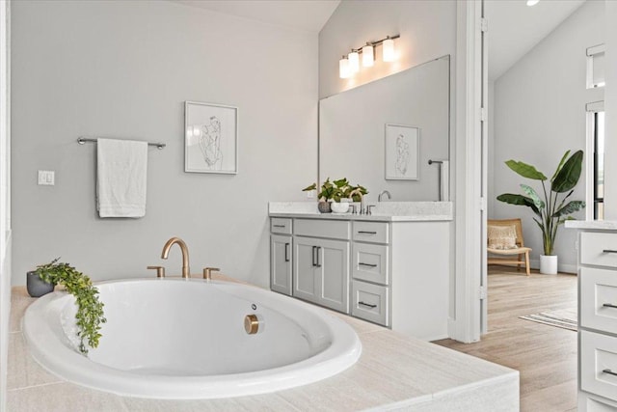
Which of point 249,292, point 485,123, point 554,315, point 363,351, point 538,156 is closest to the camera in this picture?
point 363,351

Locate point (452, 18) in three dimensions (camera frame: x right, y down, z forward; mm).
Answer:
(941, -1221, 3326)

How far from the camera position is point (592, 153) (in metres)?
6.26

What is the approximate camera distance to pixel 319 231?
3.79m

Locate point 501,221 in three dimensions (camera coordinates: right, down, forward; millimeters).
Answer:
(2538, 203, 6691)

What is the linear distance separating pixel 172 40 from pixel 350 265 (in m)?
2.32

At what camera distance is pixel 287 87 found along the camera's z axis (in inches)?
184

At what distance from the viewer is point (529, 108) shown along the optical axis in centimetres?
690

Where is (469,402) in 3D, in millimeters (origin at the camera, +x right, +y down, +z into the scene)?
(372, 453, 1174)

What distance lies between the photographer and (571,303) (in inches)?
175

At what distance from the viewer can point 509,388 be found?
1.23 meters

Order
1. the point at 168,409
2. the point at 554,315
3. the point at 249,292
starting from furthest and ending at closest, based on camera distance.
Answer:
1. the point at 554,315
2. the point at 249,292
3. the point at 168,409

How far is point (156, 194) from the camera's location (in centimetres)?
403

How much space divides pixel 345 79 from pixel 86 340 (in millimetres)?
3120

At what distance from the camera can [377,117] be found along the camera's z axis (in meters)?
4.07

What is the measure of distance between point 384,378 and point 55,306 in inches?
60.8

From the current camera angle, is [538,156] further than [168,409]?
Yes

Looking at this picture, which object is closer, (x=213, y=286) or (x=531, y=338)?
(x=213, y=286)

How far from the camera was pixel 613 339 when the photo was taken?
1795 mm

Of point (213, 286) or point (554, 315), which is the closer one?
point (213, 286)

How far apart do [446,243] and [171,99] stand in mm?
2408

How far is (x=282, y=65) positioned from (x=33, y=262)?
2612 millimetres

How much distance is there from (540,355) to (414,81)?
6.50ft
